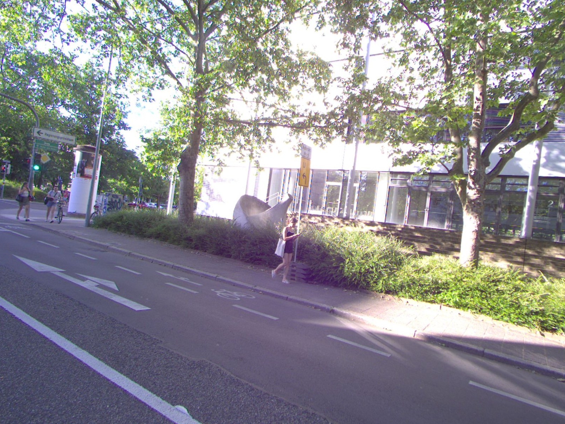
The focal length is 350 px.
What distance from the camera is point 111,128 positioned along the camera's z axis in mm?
41690

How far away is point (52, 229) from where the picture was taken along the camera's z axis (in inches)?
554

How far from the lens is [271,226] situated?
10480 mm

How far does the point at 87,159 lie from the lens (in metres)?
21.2

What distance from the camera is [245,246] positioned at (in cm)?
1064

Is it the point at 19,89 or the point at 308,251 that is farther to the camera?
the point at 19,89

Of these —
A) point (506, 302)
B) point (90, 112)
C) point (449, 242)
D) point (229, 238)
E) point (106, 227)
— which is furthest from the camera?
point (90, 112)

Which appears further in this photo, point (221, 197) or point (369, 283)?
point (221, 197)

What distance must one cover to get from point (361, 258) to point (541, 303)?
12.5ft

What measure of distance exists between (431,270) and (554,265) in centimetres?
722

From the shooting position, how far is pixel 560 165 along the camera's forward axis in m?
16.6

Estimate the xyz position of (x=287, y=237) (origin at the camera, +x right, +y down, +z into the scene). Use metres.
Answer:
(0.13, 0.64, 8.78)

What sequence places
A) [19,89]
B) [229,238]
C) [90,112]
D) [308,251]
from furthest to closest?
[90,112] → [19,89] → [229,238] → [308,251]

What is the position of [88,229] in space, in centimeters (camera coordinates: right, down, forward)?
(-843, 74, 1559)

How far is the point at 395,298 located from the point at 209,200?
967 inches

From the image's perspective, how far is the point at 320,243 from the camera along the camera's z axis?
9730mm

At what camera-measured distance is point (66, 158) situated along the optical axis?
144 feet

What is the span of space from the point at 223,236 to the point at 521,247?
11.6 metres

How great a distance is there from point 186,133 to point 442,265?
9219 mm

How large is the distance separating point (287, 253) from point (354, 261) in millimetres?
1703

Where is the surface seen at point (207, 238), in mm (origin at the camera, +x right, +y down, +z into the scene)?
(-2498, 872, 11815)

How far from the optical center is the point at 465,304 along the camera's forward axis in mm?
7247
